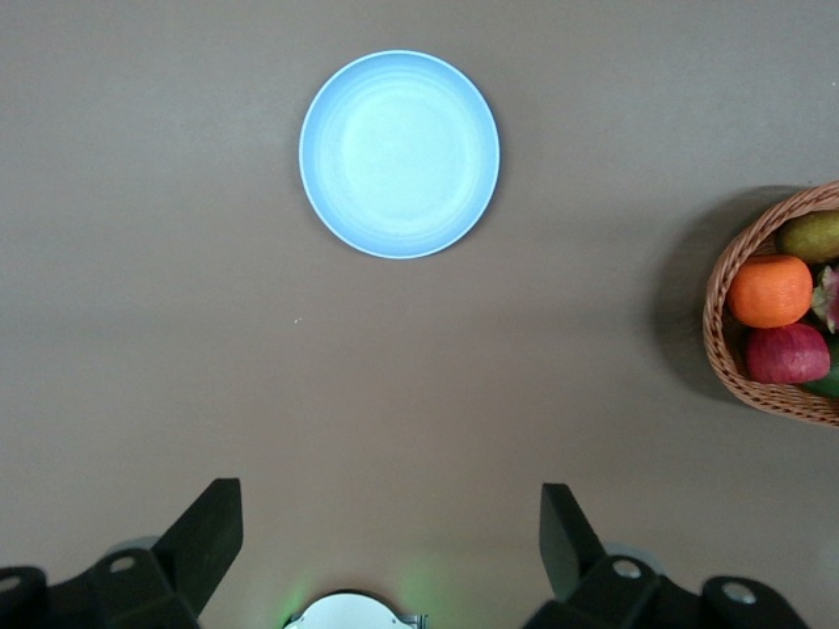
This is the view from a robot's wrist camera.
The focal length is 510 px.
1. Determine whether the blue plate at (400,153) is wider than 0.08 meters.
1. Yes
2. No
1. Yes
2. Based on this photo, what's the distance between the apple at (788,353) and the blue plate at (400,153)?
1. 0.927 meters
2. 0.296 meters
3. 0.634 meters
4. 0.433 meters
4. 0.433 meters
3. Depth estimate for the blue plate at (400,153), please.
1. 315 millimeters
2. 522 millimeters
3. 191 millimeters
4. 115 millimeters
2. 522 millimeters
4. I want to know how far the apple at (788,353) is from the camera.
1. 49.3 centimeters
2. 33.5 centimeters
1. 49.3 centimeters
